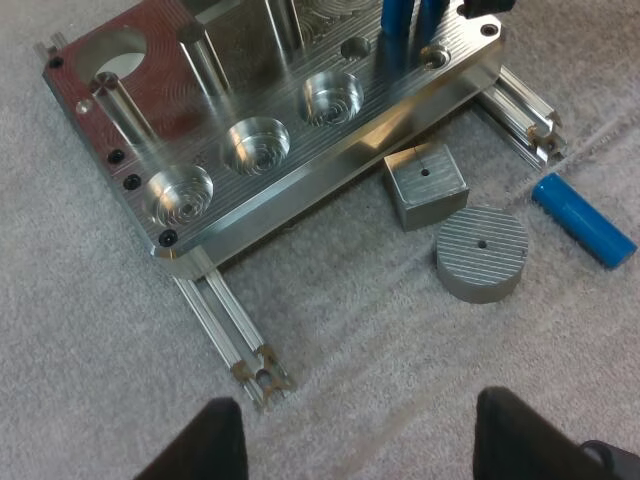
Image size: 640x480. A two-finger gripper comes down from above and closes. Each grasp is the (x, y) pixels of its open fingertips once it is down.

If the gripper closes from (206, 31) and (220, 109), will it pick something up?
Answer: Yes

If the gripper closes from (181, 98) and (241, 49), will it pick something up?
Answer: Yes

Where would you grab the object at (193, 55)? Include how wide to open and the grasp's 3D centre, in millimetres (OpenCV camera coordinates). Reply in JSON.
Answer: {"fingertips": [[177, 84], [238, 57]], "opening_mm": 39, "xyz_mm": [-73, -106, 360]}

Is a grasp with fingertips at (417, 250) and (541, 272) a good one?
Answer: Yes

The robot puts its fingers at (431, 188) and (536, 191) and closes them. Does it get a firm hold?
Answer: No

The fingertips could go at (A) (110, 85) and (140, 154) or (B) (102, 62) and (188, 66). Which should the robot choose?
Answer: A

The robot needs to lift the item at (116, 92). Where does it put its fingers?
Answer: [[98, 136], [156, 100]]

